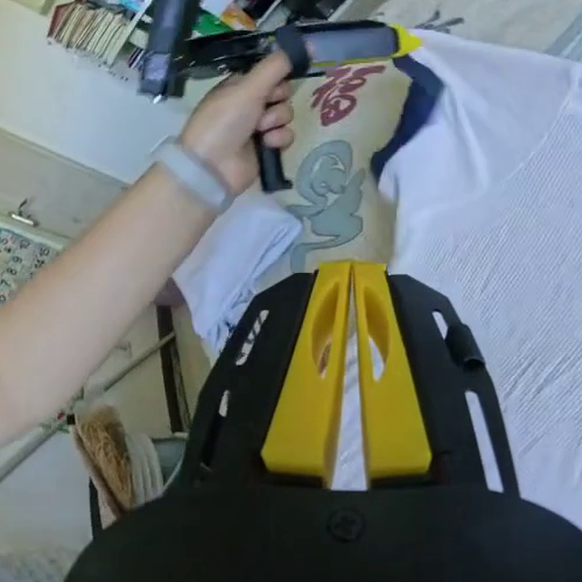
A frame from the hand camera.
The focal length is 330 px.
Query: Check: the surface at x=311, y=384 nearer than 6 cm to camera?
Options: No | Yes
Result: No
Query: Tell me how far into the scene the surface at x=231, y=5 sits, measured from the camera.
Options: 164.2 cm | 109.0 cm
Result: 164.2 cm
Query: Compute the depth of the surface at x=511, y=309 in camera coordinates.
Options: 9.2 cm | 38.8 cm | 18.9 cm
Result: 18.9 cm
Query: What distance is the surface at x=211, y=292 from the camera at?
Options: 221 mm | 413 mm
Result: 413 mm
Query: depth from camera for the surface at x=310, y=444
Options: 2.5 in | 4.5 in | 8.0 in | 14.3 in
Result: 2.5 in
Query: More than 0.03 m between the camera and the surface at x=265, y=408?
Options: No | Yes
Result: Yes
